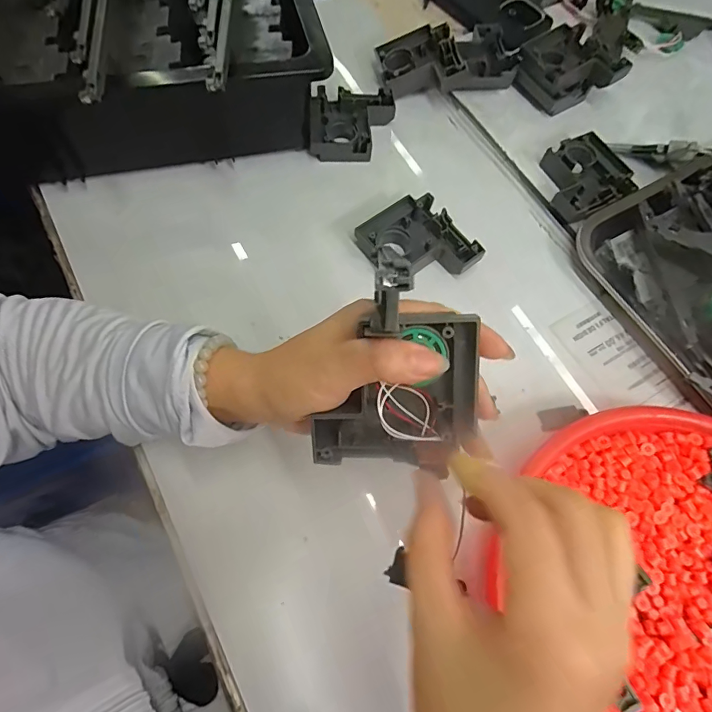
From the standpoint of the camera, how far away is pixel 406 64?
1.467 ft

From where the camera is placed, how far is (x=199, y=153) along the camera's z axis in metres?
0.401

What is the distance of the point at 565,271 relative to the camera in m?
0.393

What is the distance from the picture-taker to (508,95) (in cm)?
47.2

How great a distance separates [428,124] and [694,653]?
469mm

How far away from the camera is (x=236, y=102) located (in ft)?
1.156

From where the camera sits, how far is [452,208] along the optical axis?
0.392 meters

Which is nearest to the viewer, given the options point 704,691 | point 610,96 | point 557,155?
point 704,691

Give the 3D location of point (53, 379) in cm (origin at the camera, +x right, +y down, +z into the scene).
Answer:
(-18.3, 1.4, 26.8)

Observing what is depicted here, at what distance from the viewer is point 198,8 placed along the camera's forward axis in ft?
1.104

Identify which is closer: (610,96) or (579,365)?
(579,365)

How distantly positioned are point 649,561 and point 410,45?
0.506 meters

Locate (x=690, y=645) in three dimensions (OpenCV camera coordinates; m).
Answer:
(0.202, 0.175, 0.269)

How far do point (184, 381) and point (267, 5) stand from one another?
338mm

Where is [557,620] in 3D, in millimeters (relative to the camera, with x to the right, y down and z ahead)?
(59, 77, 130)

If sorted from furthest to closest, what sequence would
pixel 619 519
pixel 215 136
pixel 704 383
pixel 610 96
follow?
pixel 610 96
pixel 215 136
pixel 704 383
pixel 619 519

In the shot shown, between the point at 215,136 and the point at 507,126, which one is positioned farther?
the point at 507,126

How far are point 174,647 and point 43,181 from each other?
39.7cm

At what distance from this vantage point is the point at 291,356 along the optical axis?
22.9 cm

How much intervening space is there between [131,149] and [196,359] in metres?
0.245

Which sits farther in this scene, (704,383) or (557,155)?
(557,155)

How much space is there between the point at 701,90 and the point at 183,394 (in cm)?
63.4

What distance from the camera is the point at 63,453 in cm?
51.5
